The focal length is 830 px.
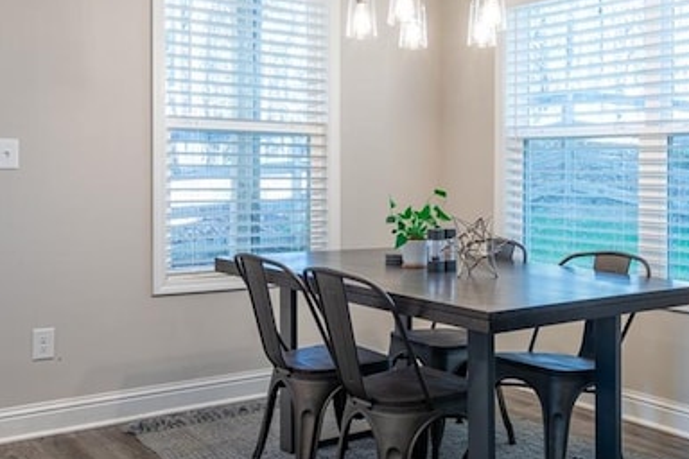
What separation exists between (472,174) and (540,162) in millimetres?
490

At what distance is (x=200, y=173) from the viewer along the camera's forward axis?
410 cm

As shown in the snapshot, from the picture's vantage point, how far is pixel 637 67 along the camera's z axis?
364 centimetres

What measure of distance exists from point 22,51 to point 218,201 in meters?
1.09

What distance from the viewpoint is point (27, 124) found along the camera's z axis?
3.62 m

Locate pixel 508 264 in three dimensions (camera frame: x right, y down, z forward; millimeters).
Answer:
(642, 137, 3214)

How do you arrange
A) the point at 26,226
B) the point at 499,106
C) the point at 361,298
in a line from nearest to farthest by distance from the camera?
the point at 361,298, the point at 26,226, the point at 499,106

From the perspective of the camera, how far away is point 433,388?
2497 mm

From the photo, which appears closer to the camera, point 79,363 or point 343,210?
point 79,363

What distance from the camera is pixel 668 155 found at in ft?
11.6

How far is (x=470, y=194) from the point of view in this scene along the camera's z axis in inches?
183

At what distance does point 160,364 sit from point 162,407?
0.20 meters

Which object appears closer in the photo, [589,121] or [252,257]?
[252,257]

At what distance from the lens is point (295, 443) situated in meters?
3.12

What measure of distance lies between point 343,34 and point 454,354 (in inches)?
81.0

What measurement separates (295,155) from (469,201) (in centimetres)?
102

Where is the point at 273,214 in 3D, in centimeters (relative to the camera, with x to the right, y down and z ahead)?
(-36, -8, 434)

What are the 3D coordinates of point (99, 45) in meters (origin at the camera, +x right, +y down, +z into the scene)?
(-1.07, -0.81, 3.77)

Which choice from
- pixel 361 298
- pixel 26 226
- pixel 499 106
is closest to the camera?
pixel 361 298

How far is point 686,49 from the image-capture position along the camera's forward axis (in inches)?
135

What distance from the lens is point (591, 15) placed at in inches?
152

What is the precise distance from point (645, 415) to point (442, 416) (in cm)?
161

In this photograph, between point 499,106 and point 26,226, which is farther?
point 499,106
